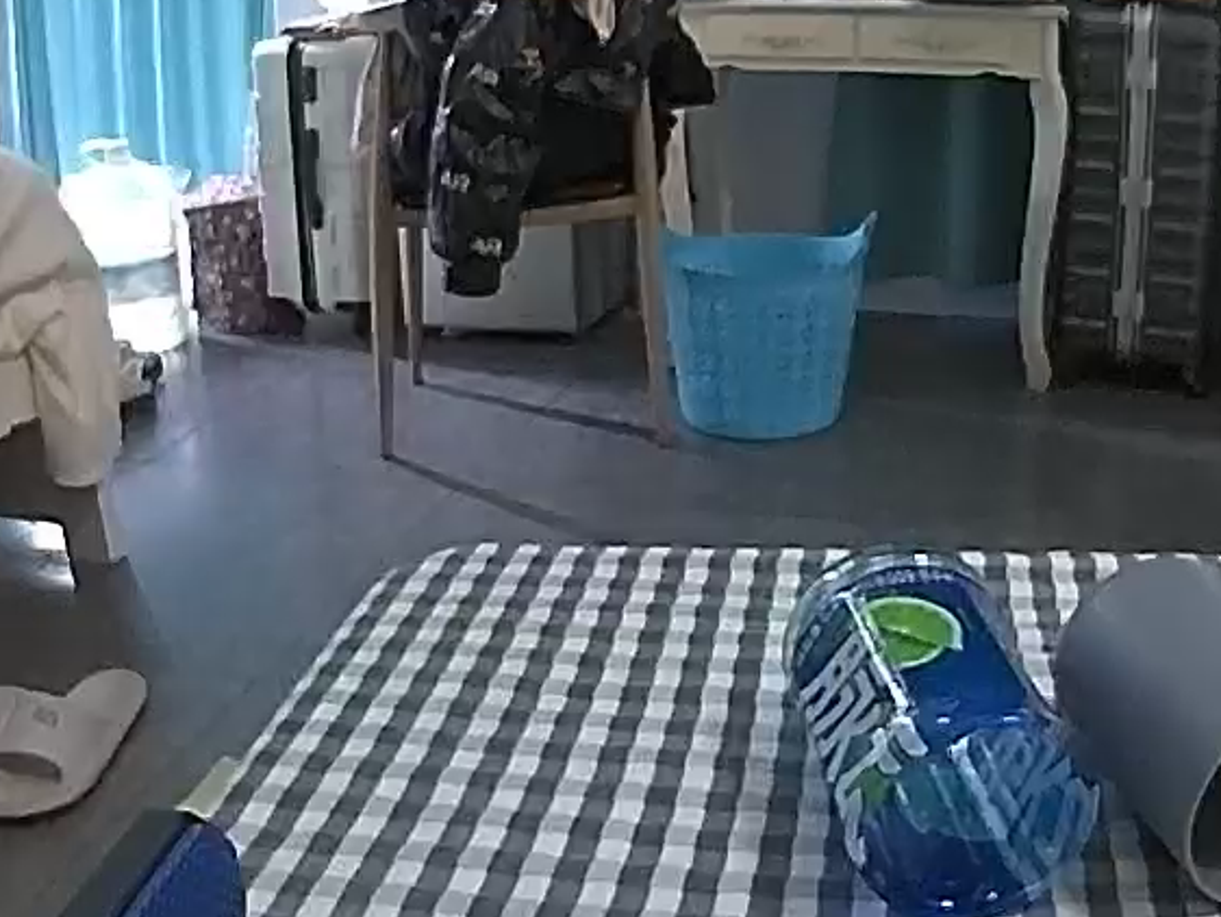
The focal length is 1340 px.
Of the blue bottle and the blue basket located at (752, 318), the smaller one in real life is the blue bottle.
Horizontally in the image, the blue bottle is, relative to the blue basket located at (752, 318), to the right.
Horizontal move in the image needed to bring the grey cup to the blue basket located at (752, 318): left.
